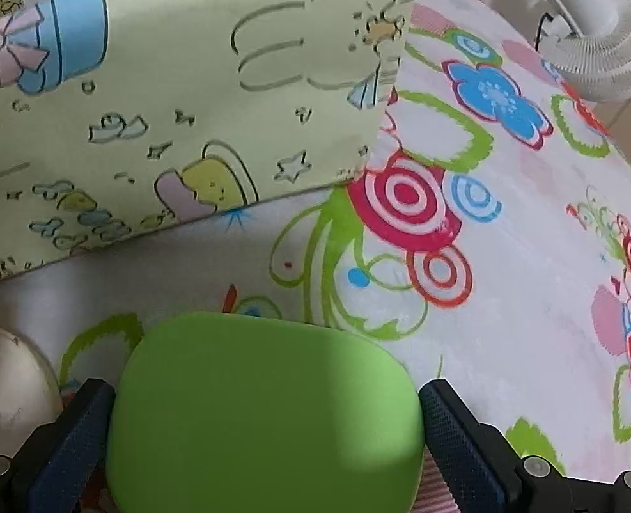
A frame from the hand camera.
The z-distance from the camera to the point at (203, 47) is 0.08 m.
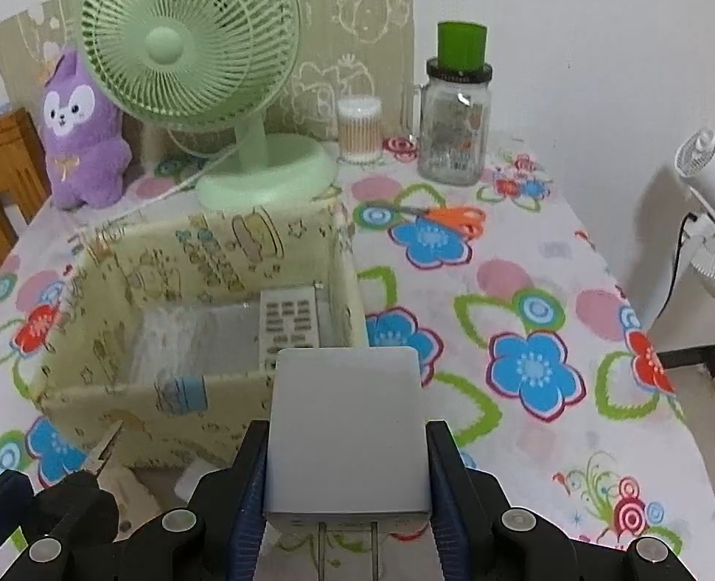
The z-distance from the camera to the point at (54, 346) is 0.24 m.
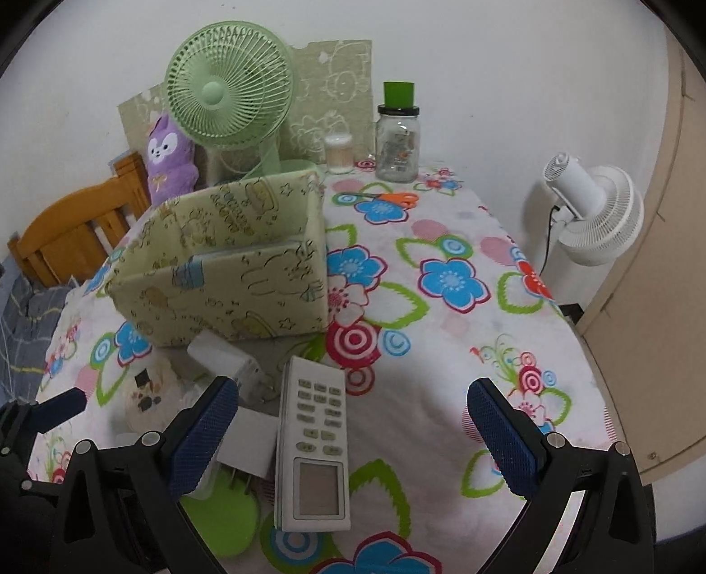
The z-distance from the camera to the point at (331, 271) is 0.31 m.
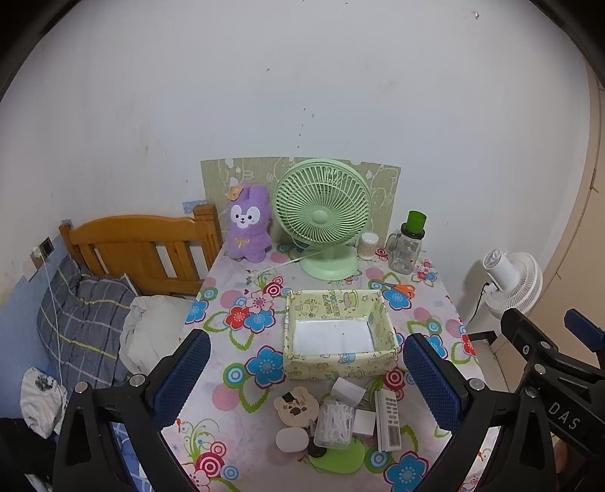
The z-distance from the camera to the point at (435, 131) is 0.52 m.
